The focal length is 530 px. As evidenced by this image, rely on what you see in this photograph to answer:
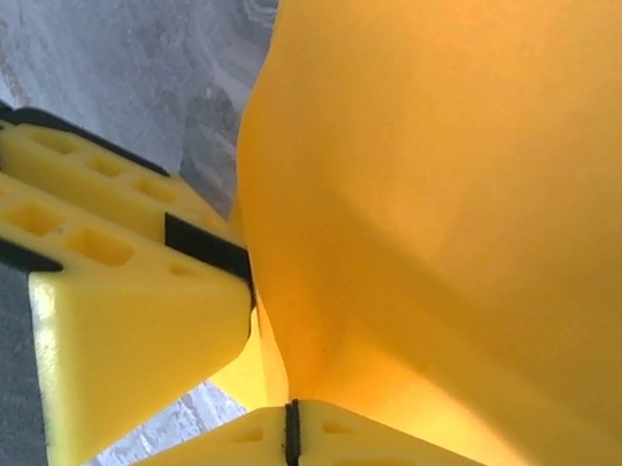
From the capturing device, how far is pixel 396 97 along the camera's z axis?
10.2 centimetres

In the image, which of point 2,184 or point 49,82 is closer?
point 2,184

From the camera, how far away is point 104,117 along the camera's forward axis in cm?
17.0

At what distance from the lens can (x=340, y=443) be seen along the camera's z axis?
0.074 metres

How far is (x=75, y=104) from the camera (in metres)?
0.181

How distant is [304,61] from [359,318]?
5.8 cm

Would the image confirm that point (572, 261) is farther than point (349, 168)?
No

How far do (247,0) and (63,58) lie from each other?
0.311 ft

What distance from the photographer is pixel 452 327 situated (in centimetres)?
10.2

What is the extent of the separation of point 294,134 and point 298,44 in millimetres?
20

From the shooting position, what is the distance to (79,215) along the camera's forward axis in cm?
9.2

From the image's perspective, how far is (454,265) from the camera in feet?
0.326

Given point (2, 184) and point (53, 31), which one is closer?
point (2, 184)

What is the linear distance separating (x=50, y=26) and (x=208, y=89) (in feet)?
0.303

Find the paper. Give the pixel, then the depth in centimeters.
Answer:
(500, 149), 9.1 centimeters

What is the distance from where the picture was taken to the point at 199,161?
14.2 centimetres

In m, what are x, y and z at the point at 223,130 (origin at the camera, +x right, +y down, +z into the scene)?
(-0.023, -0.026, 0.134)

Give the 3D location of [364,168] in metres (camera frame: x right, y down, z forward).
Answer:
(0.011, -0.013, 0.109)
